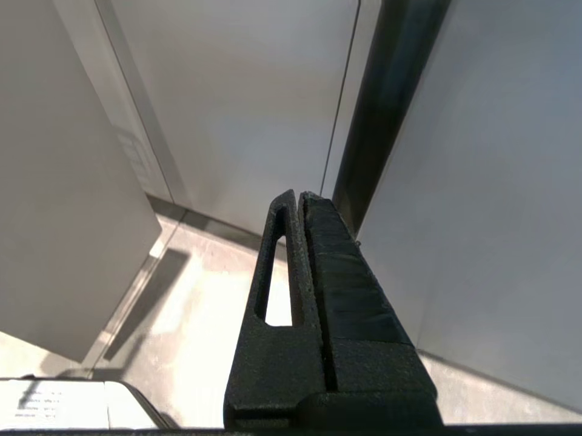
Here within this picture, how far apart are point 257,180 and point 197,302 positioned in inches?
13.94

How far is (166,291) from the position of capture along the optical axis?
2.775 ft

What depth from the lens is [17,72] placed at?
365 millimetres

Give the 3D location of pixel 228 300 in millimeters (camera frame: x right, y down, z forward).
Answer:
(-137, 178, 841)

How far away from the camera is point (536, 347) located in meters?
0.558

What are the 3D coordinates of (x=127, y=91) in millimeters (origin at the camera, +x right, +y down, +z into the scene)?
(-243, -186, 564)

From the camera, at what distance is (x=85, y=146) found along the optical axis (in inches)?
19.46

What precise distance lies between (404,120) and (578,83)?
11.4cm

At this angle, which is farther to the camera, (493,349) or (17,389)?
(493,349)

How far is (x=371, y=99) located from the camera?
427mm

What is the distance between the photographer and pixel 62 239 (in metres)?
0.513

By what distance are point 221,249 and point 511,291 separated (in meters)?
0.601

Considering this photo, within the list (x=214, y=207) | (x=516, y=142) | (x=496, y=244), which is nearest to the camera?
(x=516, y=142)

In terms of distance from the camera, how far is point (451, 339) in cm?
64.6

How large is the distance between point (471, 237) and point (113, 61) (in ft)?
1.638

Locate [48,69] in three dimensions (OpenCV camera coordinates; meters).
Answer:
(-0.257, -0.157, 0.400)

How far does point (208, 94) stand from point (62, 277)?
0.332 metres

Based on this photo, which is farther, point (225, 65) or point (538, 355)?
point (538, 355)

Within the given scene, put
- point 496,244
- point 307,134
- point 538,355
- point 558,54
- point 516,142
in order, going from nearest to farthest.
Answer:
1. point 558,54
2. point 516,142
3. point 496,244
4. point 307,134
5. point 538,355

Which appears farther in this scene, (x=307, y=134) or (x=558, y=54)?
(x=307, y=134)

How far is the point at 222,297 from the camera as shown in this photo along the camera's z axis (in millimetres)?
844

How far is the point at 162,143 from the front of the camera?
2.139 ft

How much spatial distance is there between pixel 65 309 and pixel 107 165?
0.230 metres
